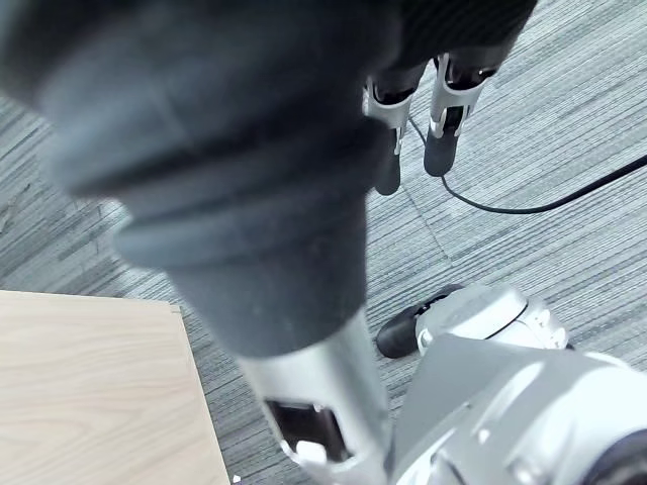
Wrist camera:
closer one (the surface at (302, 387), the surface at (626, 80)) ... surface at (302, 387)
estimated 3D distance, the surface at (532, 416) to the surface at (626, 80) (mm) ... 739
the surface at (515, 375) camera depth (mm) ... 113
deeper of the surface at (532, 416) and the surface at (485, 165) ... surface at (485, 165)
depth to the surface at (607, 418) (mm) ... 91
